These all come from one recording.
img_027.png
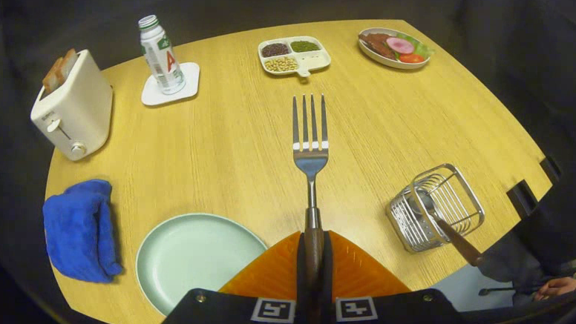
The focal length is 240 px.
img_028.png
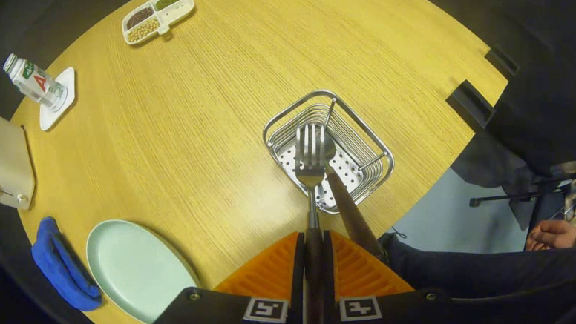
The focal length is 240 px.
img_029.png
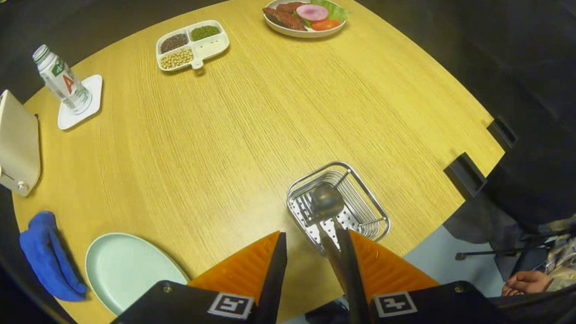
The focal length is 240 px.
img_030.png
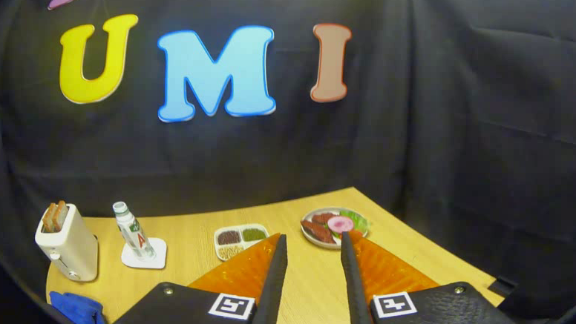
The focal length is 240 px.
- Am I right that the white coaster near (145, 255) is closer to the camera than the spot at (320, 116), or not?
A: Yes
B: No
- A: Yes
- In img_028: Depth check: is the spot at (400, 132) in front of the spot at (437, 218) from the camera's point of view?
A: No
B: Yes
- B: Yes
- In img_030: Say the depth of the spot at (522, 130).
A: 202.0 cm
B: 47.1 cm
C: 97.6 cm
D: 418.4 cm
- B: 47.1 cm
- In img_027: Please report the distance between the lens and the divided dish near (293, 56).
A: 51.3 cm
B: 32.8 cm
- A: 51.3 cm
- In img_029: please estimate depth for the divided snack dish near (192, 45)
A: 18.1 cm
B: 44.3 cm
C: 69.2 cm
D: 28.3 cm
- B: 44.3 cm
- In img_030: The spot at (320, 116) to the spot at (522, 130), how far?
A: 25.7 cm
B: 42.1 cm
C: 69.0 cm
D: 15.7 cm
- C: 69.0 cm
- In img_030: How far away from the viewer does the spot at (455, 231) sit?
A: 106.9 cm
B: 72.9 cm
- B: 72.9 cm
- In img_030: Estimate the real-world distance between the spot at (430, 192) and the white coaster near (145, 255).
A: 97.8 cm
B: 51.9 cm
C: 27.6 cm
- A: 97.8 cm
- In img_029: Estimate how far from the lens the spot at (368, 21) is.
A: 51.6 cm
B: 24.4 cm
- A: 51.6 cm
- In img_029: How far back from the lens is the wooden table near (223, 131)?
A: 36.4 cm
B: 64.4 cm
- A: 36.4 cm
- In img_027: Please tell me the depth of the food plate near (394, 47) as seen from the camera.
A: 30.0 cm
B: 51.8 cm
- B: 51.8 cm
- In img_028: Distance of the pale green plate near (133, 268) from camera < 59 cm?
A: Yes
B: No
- A: Yes
